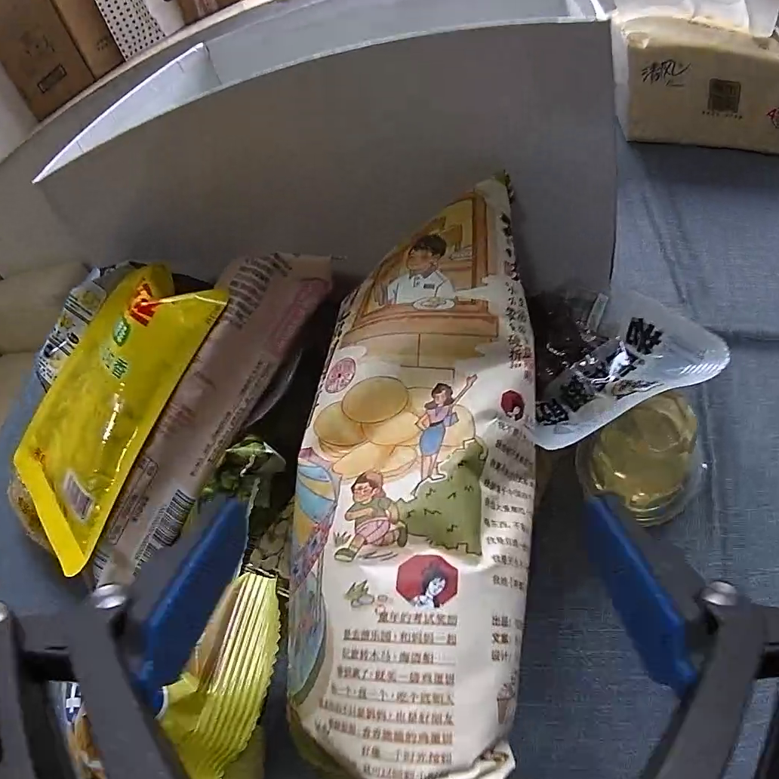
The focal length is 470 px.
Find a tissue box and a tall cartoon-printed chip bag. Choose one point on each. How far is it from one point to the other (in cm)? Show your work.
Tissue box: pixel (689, 83), depth ≈ 20.3 cm
Tall cartoon-printed chip bag: pixel (417, 464), depth ≈ 9.7 cm
Gap in the image plane ≈ 25.7 cm
Depth gap = 20.3 − 9.7 = 10.6 cm
Total distance = √(gap in the image plane² + depth gap²) = √(25.7² + 10.6²) = 27.8 cm
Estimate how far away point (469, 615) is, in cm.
8.0
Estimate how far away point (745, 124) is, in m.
0.21
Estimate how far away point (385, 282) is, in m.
0.14
